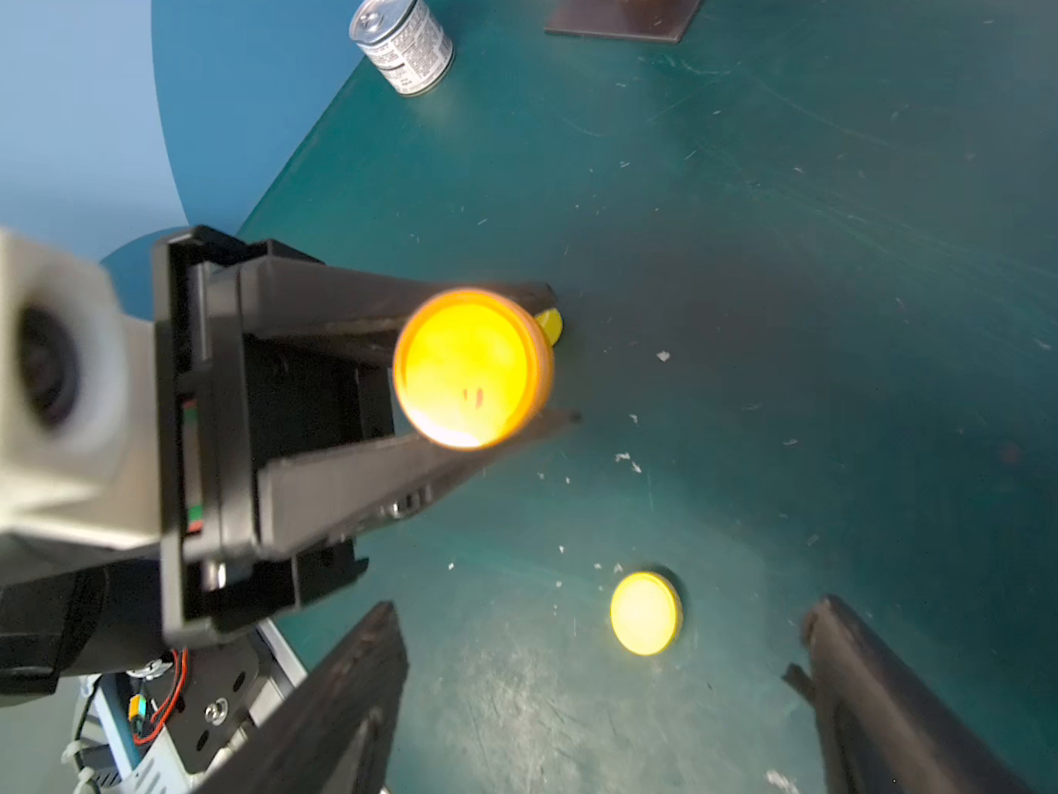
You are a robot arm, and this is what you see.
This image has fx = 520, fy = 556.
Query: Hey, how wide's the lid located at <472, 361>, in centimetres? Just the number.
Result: 3.4
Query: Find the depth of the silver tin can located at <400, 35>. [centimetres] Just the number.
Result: 47.9
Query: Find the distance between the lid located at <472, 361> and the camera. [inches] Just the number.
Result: 4.5
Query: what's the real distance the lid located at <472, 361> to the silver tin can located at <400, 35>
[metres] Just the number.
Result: 0.477
